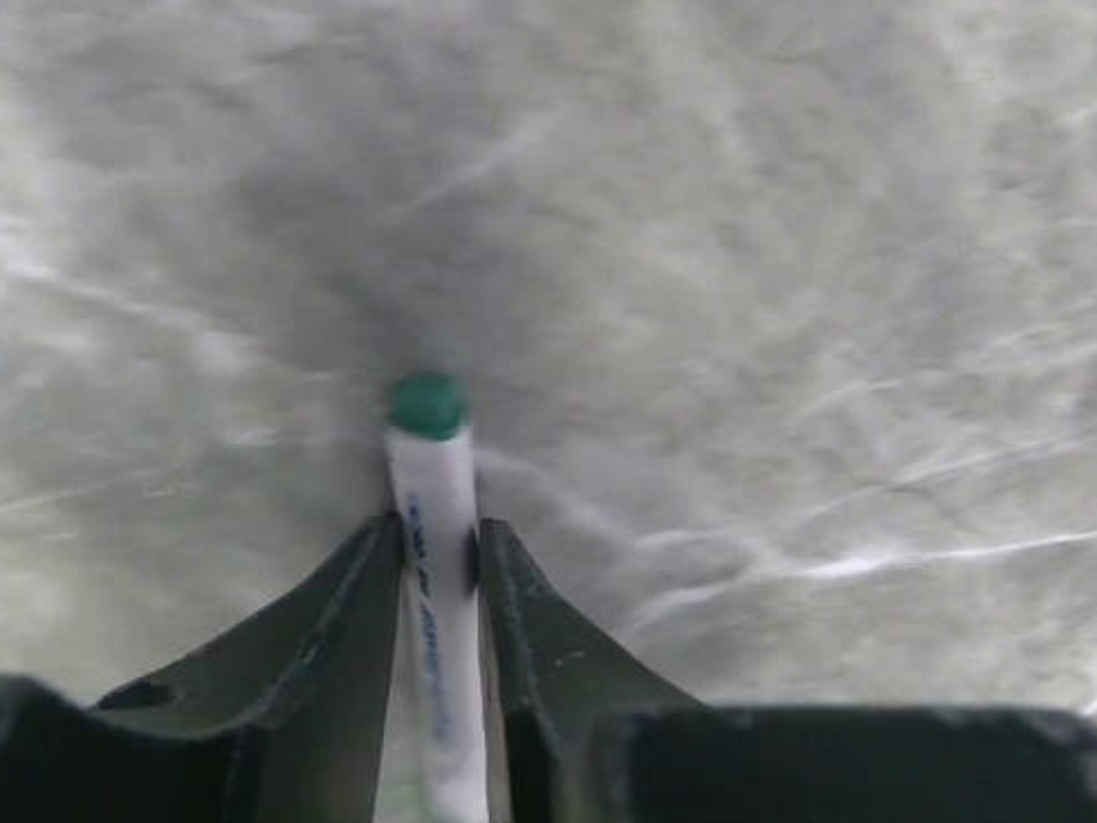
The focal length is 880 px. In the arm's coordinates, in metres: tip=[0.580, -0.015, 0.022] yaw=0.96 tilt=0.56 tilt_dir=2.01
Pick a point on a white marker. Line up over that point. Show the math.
White marker: at (431, 442)
Going straight down, the gripper lands at: (435, 535)
Gap right in the picture ≈ -0.002 m
Gap up in the picture ≈ 0.020 m
Picture right, in the arm's axes = (cos(yaw), sin(yaw)) = (cos(0.96), sin(0.96)) = (0.574, 0.819)
Picture up, in the arm's axes = (-sin(yaw), cos(yaw)) = (-0.819, 0.574)
Move = gap right × picture right + gap up × picture up = -0.002 × (0.574, 0.819) + 0.020 × (-0.819, 0.574) = (-0.018, 0.010) m
Target = tip + move = (0.580, -0.015) + (-0.018, 0.010) = (0.562, -0.005) m
Length of the move = √((-0.018)² + 0.010²) = 0.021 m
Lined up to begin with (within 0.02 m)? 0.021 ≥ 0.02, so no
